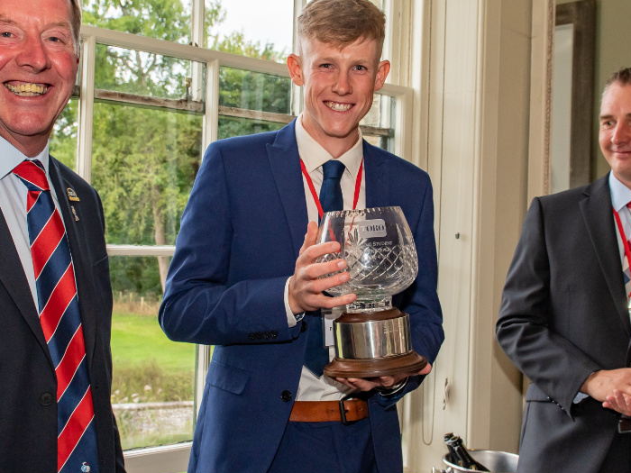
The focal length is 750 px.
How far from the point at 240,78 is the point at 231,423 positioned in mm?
1214

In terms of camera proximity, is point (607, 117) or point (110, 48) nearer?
point (110, 48)

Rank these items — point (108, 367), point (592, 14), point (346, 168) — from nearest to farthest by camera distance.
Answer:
point (108, 367)
point (346, 168)
point (592, 14)

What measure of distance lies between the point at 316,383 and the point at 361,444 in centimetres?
16

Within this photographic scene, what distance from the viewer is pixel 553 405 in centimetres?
232

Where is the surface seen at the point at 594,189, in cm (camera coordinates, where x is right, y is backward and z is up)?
(91, -250, 15)

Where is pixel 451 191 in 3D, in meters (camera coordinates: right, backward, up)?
(0.51, -2.89, 0.17)

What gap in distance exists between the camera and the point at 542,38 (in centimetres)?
303

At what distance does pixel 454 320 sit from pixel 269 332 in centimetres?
152

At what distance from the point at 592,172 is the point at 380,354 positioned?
7.44 ft

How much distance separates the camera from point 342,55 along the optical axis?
163cm

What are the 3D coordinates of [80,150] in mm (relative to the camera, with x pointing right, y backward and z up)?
(-638, -2003, 233)

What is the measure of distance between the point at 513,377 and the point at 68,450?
2.17 m

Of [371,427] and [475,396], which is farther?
[475,396]

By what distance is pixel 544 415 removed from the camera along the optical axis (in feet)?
7.65

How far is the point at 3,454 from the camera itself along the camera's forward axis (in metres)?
1.10

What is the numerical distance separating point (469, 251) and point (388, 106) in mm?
622

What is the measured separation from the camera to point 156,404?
2209 millimetres

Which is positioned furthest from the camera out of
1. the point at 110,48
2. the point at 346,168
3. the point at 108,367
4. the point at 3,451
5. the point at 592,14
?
the point at 592,14

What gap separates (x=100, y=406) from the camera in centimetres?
129

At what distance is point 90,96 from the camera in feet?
6.58

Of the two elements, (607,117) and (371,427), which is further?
(607,117)

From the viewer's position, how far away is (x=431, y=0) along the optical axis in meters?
2.94
